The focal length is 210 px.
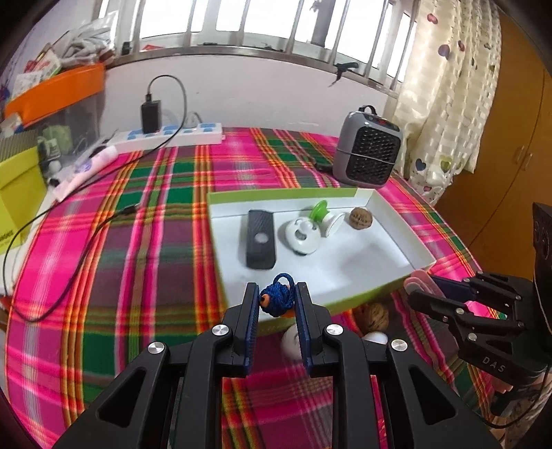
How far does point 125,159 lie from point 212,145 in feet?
0.585

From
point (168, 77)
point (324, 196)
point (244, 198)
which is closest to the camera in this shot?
point (244, 198)

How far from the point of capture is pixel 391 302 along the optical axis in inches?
7.78

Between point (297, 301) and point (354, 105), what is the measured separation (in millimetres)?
707

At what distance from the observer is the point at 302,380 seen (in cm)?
13.5

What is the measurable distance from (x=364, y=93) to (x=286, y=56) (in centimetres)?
29.3

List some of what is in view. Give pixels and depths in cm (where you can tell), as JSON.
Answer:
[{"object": "blue knotted cord", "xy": [279, 298]}, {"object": "black charger", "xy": [150, 115], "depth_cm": 31.7}, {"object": "heart-print curtain", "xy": [445, 103]}]

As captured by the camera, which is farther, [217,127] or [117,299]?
[217,127]

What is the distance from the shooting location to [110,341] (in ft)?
0.391

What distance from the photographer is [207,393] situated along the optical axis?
0.047 metres

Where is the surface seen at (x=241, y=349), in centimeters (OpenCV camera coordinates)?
(-1.3, 4.4, 7.2)

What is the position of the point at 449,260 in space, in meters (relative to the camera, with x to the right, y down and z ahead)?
(0.293, 0.043, 0.270)

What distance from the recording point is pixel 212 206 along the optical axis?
0.226 meters

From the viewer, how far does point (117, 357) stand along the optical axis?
0.112 meters

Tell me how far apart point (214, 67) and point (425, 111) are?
710mm

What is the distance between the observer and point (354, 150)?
0.305m

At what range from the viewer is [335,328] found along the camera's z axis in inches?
3.08

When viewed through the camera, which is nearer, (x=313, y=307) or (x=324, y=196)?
(x=313, y=307)
